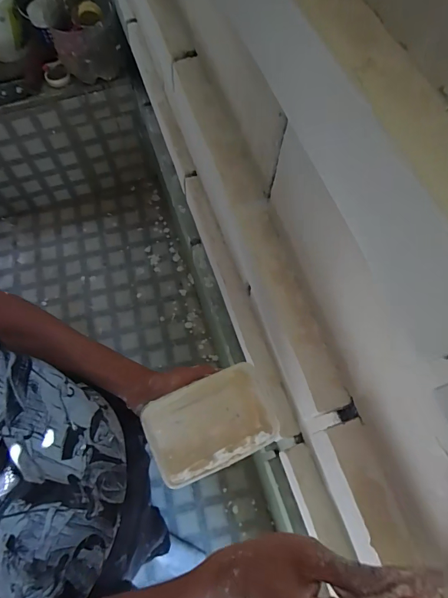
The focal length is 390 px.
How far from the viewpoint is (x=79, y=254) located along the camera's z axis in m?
1.692

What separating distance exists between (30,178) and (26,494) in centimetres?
157.1

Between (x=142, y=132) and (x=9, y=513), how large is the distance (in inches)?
62.24

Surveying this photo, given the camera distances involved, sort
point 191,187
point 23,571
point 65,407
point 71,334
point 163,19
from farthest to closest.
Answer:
point 191,187 > point 163,19 > point 71,334 > point 65,407 > point 23,571

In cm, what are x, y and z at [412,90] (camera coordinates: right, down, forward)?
(10.3, -11.5, 21.9)

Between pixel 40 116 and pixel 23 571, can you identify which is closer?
pixel 23 571

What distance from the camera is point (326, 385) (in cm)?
43.5

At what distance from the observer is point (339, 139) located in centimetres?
25.6

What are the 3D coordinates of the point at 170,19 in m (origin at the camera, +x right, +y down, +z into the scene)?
(-0.094, -0.482, 0.666)

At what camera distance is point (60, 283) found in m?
1.654

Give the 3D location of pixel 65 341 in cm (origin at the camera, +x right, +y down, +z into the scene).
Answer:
(-21.6, 5.8, 51.2)

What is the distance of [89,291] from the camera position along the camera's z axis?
64.29 inches

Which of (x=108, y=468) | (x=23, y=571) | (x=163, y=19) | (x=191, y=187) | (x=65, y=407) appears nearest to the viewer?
(x=23, y=571)

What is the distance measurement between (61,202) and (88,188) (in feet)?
0.521

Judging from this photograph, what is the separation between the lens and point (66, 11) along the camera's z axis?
1253 millimetres

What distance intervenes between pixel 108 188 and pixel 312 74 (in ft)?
5.340

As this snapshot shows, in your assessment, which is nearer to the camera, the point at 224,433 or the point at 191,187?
the point at 224,433

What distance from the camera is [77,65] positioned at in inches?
50.64

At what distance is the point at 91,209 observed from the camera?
70.04 inches

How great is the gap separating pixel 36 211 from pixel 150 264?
0.599 meters

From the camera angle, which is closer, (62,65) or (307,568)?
(307,568)

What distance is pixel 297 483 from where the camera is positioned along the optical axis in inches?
26.02

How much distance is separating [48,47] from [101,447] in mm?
1414
